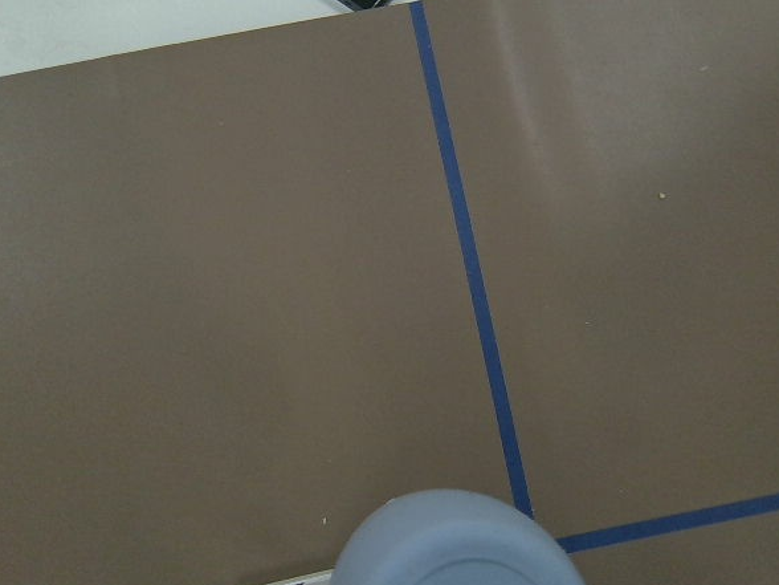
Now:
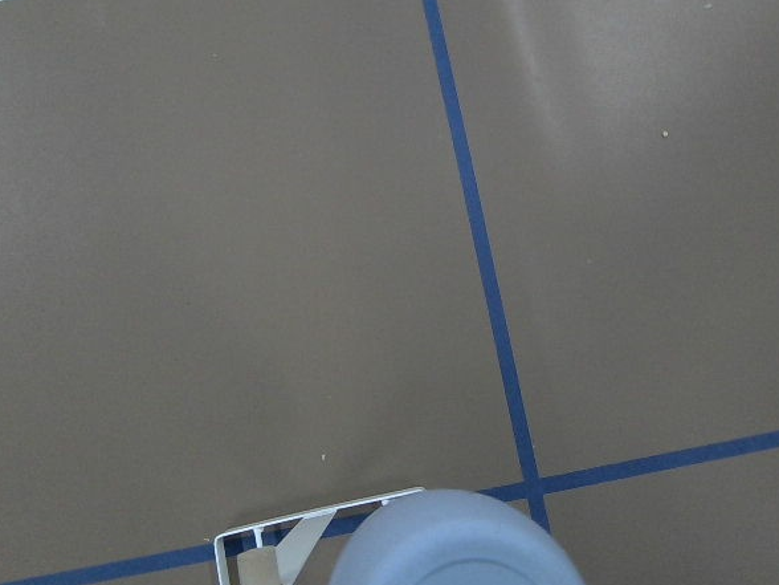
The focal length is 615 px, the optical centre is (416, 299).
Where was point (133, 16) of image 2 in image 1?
[143, 86]
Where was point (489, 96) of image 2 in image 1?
[488, 160]
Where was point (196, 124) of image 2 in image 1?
[203, 190]
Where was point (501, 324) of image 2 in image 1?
[500, 387]
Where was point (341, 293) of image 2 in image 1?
[342, 356]
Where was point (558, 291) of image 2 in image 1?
[557, 353]
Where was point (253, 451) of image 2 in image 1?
[256, 514]
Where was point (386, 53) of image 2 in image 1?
[387, 119]
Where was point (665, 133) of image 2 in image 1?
[663, 195]
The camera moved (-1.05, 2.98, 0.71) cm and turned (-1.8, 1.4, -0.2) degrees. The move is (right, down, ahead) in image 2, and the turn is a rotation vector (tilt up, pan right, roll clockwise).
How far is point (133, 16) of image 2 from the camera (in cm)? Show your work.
Match in image 1: (143, 86)
Lens distortion: small
With the camera's turn undone = (143, 86) rotated by (1.8, -1.4, 0.2) degrees = (122, 61)
Parallax in y = 61 - 16 = 45 px
Pixels from centre = 61 - 299 = -238 px
Depth = (focal length × move down - pixels from centre × move ahead) / parallax = (615 × 2.98 - (-238) × 0.71) / 45 = (1832.7 - (-168.98)) / 45 = 2001.68 / 45 = 44.5 cm
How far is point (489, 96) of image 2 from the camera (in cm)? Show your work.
Match in image 1: (488, 160)
Lens distortion: small
With the camera's turn undone = (488, 160) rotated by (1.8, -1.4, 0.2) degrees = (474, 140)
Parallax in y = 140 - 96 = 44 px
Pixels from centre = 140 - 299 = -159 px
Depth = (focal length × move down - pixels from centre × move ahead) / parallax = (615 × 2.98 - (-159) × 0.71) / 44 = (1832.7 - (-112.89)) / 44 = 1945.59 / 44 = 44.2 cm
